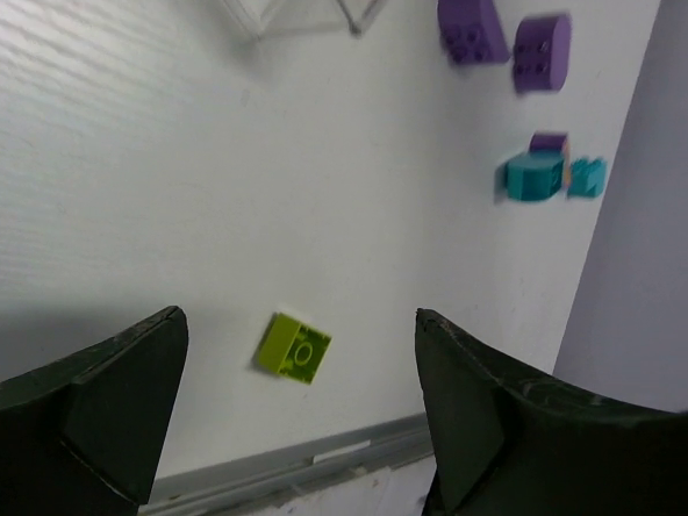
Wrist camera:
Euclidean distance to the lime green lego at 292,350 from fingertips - 11.6 centimetres
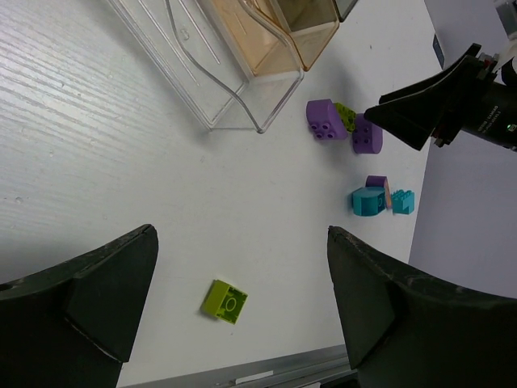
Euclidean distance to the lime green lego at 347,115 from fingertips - 33.8 centimetres
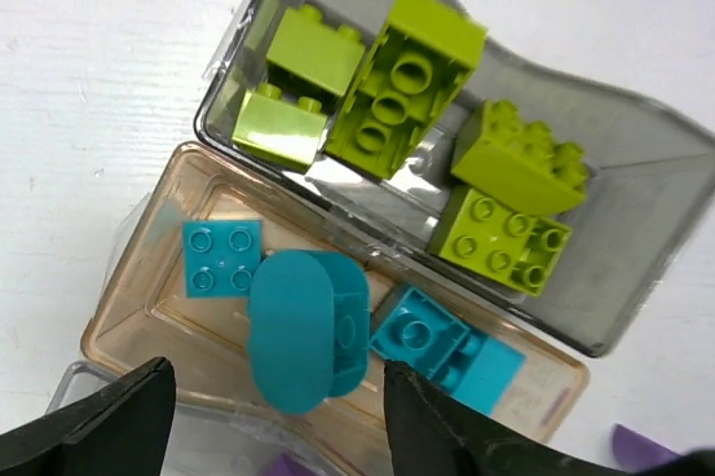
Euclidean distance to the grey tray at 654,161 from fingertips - 15.3 centimetres
